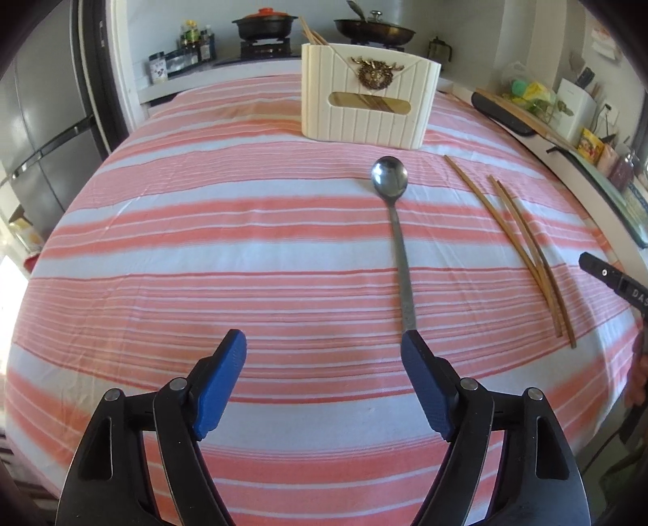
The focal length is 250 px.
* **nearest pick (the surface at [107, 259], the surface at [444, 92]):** surface at [107, 259]
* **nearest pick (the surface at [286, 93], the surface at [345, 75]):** surface at [345, 75]
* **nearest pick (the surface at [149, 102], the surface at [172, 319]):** surface at [172, 319]
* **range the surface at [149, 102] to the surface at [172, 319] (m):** 0.81
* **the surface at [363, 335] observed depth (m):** 0.14
